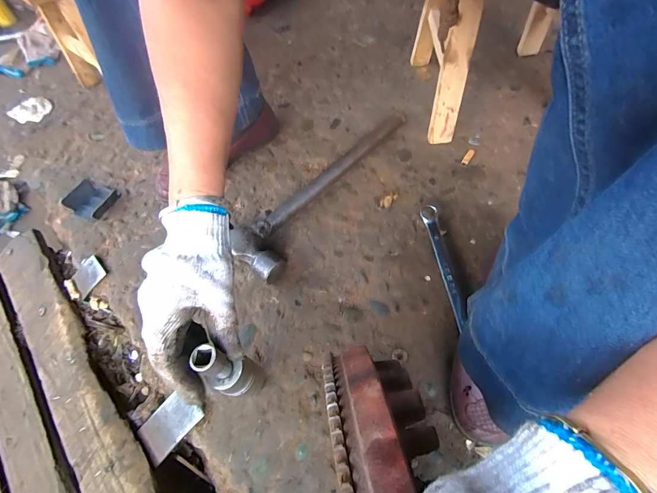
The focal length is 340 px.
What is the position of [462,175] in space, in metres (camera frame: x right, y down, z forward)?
(0.214, -0.114, 0.545)

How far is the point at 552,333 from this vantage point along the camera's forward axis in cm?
18.9

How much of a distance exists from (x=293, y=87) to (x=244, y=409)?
2.010ft

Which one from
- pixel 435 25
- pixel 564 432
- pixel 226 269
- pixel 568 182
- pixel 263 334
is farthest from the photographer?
pixel 435 25

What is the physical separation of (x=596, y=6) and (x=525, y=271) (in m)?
0.127

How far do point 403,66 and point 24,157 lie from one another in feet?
2.531

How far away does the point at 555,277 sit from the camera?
0.175 meters

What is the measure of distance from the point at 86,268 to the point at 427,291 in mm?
489

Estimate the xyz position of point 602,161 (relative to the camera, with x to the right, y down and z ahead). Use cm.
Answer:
(14.5, -4.5, 18.0)

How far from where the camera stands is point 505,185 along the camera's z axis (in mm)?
526

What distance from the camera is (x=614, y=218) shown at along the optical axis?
0.138 m

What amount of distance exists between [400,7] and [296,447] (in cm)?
99.0

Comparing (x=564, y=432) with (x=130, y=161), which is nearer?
(x=564, y=432)

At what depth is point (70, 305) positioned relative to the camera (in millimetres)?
473

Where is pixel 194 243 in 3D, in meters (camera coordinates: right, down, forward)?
(-0.111, -0.002, 0.282)

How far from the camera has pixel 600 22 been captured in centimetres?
13.4

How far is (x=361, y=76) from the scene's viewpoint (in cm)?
72.0

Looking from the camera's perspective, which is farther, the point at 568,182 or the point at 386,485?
the point at 568,182

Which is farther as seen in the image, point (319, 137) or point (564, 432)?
point (319, 137)

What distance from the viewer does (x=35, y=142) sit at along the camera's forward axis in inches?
26.44

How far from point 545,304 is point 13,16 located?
1.531m

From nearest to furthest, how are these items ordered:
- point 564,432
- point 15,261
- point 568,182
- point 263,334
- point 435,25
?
point 564,432 → point 568,182 → point 263,334 → point 15,261 → point 435,25

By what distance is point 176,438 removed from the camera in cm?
36.6
